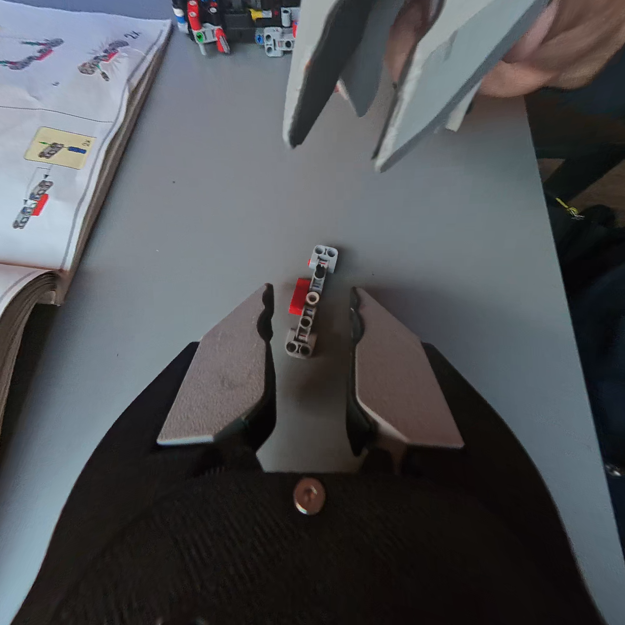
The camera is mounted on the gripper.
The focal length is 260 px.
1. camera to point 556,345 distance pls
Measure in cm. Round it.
approximately 16 centimetres
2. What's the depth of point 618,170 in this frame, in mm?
approximately 1086 millimetres
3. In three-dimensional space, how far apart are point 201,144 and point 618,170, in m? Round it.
approximately 1.68 metres
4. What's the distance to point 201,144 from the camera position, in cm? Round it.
approximately 20 centimetres
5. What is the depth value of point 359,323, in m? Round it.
approximately 0.10 metres
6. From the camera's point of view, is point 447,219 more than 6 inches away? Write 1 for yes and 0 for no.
1
